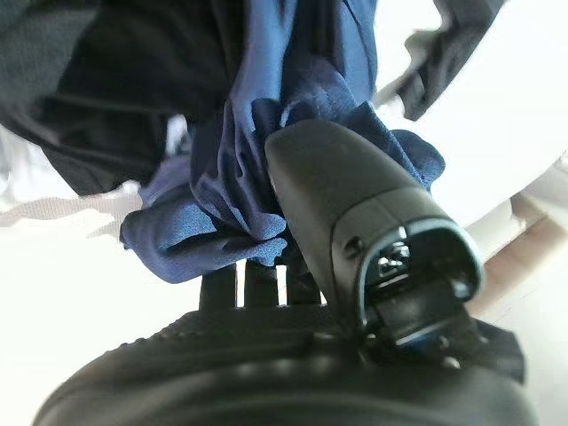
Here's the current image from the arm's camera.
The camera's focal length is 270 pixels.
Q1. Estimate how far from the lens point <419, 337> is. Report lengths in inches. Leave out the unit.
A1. 2.0

